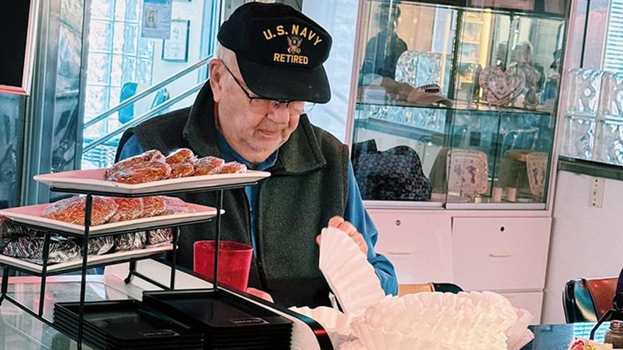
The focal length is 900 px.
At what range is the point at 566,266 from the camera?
4414 millimetres

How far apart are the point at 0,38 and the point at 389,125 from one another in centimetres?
256

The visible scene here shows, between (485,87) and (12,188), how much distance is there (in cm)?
223

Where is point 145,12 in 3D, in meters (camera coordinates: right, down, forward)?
(-0.74, -0.73, 4.04)

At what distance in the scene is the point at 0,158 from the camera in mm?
3660

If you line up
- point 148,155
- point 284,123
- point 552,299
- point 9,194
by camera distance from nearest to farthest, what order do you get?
point 148,155, point 284,123, point 9,194, point 552,299

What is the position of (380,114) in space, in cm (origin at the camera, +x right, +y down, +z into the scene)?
(32, -28, 417)

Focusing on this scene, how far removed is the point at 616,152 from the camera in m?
4.23

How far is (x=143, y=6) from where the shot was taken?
4020 millimetres

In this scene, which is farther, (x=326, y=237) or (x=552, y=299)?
(x=552, y=299)

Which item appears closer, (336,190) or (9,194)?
(336,190)

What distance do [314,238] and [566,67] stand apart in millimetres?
2548

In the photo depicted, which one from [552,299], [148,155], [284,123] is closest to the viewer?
[148,155]

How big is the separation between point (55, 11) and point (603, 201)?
8.46 ft

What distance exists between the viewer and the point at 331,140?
236cm

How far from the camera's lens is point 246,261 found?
155 centimetres

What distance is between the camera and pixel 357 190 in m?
2.38

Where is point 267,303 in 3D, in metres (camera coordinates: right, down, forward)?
(-0.07, 0.19, 1.34)

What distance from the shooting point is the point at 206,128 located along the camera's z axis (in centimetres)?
225

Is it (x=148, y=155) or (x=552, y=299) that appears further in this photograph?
(x=552, y=299)

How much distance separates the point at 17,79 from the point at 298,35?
1.98ft

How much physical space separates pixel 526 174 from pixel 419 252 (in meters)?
0.82

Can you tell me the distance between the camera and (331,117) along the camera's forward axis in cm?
405
